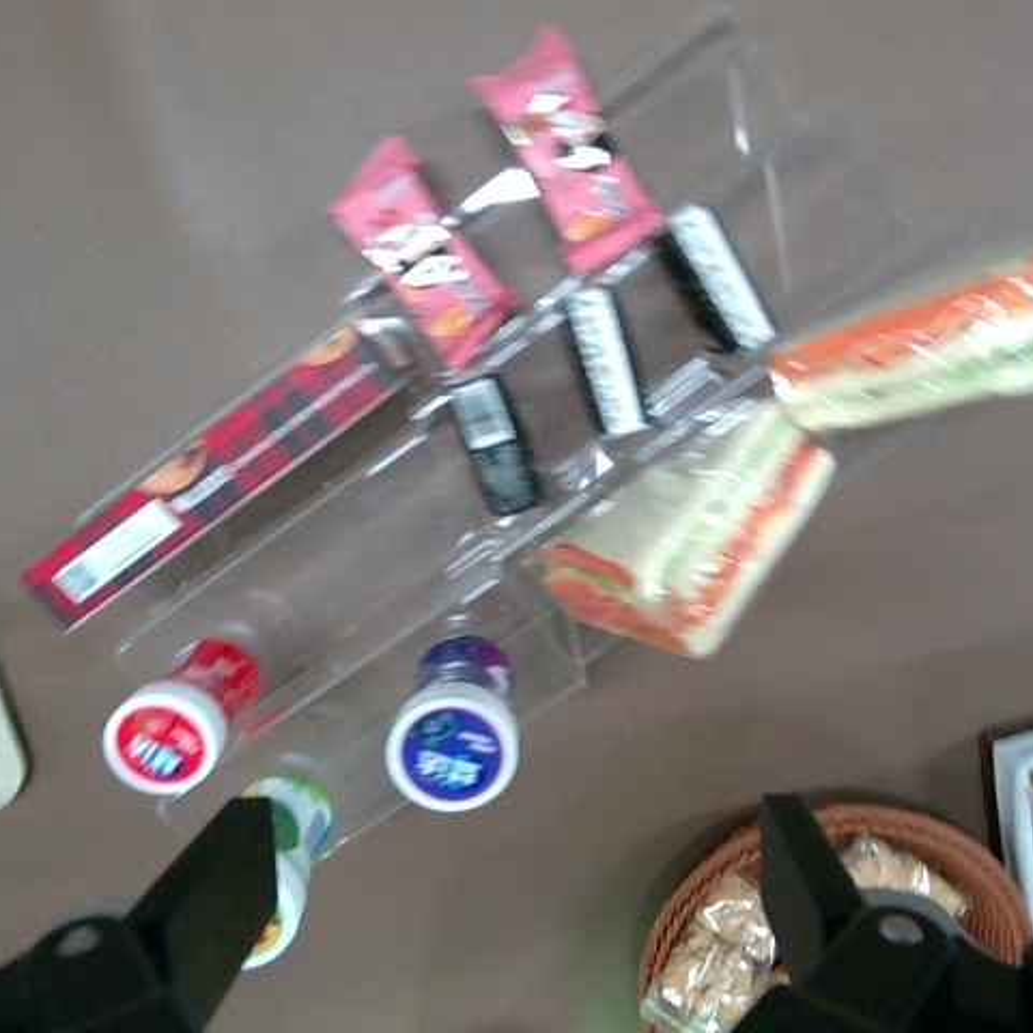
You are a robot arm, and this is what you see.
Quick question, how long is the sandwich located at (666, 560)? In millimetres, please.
143 mm.
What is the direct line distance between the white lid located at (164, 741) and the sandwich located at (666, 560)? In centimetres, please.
27.3 cm.
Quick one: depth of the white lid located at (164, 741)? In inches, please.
16.2 in.
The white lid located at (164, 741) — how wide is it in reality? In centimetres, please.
6.1 cm.
